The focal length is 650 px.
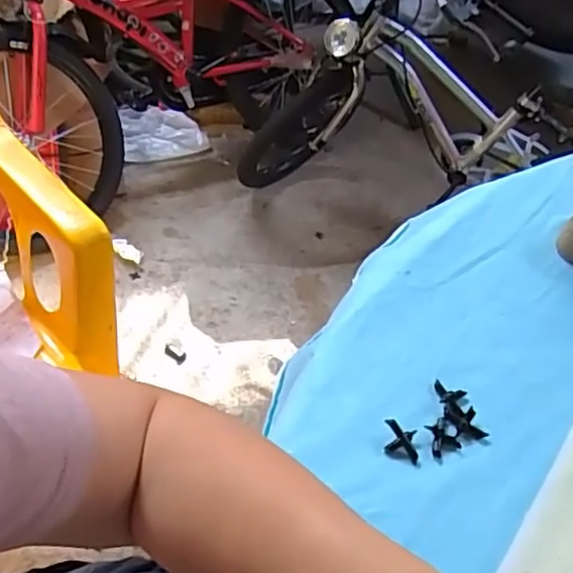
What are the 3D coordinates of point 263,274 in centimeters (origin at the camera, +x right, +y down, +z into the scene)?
(-5.9, -2.9, 160.4)

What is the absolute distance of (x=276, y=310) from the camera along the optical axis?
153.7cm

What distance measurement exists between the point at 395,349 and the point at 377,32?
117.4cm

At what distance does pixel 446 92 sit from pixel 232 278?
0.671 metres

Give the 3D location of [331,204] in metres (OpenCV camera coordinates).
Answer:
(0.124, -0.234, 1.863)

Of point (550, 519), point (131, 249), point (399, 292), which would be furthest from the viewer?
point (131, 249)

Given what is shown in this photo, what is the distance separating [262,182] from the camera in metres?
1.866

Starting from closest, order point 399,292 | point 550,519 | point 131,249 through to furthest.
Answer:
point 550,519 < point 399,292 < point 131,249

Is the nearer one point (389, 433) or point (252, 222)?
point (389, 433)

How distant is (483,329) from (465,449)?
0.097m

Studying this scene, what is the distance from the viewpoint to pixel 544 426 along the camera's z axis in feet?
1.332

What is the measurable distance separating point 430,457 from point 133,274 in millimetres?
1263

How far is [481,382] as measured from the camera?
422 mm

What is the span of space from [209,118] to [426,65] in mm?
792

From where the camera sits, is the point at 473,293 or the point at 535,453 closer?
the point at 535,453

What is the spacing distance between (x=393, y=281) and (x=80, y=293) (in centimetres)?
48.3

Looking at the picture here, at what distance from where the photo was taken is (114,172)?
65.96 inches

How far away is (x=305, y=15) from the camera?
8.577ft

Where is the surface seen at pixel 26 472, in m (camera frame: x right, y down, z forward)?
(-0.104, 0.074, 0.253)

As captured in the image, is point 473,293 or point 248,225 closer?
point 473,293

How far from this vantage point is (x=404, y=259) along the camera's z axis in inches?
19.21

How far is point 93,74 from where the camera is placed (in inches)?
61.24

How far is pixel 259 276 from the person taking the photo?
1.594 metres
